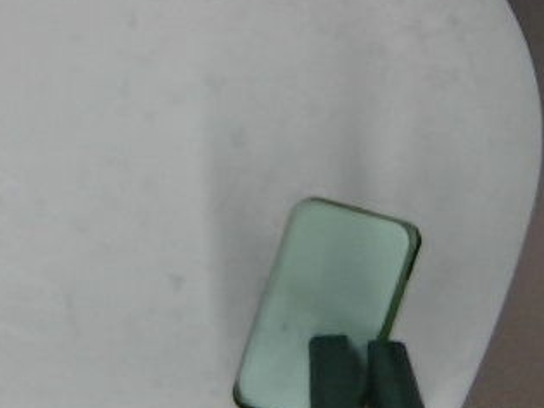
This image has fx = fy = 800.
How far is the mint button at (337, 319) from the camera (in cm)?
15.0
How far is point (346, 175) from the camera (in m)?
0.141
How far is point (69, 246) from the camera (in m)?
0.140
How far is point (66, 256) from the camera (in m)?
0.140
